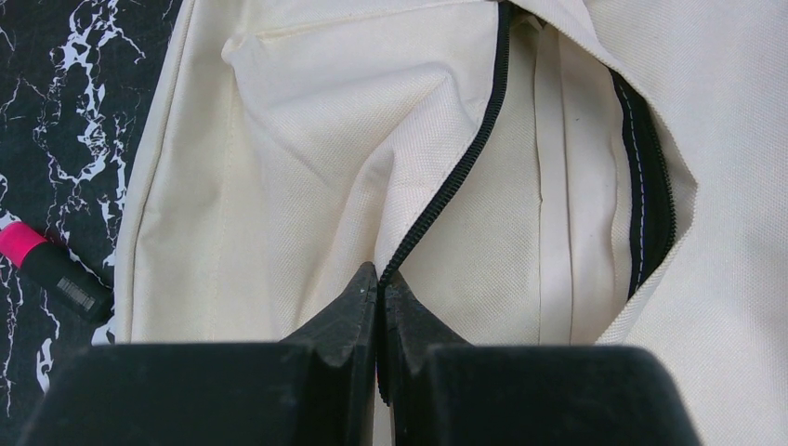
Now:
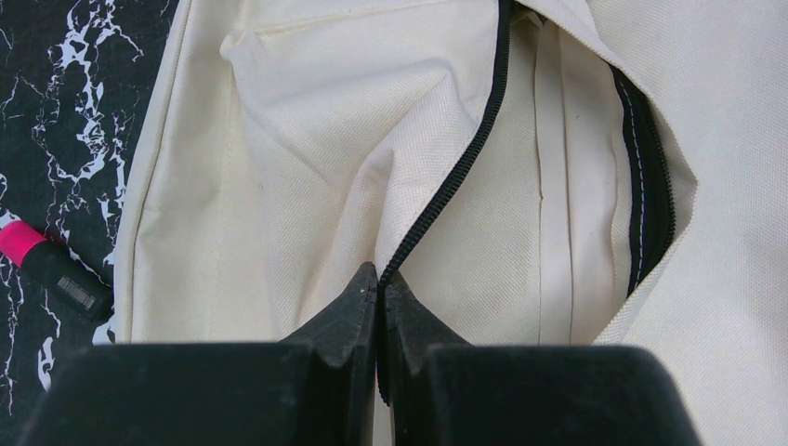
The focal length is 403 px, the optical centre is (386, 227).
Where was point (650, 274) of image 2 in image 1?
[652, 276]
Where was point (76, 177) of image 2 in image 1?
[77, 179]
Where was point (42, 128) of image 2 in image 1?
[43, 130]
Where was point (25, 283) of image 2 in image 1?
[24, 284]
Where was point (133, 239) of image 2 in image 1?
[134, 240]
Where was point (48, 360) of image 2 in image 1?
[47, 362]
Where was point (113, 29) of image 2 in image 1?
[115, 31]
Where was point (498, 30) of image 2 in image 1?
[498, 33]
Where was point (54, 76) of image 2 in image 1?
[56, 78]
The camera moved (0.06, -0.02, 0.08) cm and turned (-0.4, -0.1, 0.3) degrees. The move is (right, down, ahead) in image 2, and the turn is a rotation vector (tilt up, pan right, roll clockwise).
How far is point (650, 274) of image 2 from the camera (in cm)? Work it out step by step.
Same point in image 1: (652, 276)
Lens distortion: small
Corrected for the turn = (652, 276) rotated by (0.4, 0.1, -0.3) degrees = (653, 272)
Shift in x = 653 − 650 = 3 px, too small to triangulate
Depth by eye ≈ 16.5 cm
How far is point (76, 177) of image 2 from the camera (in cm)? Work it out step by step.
Same point in image 1: (77, 179)
Lens distortion: small
Corrected for the turn = (77, 179) rotated by (0.4, 0.1, -0.3) degrees = (78, 178)
Shift in x = 78 − 76 = 2 px, too small to triangulate
Depth by eye ≈ 31.6 cm
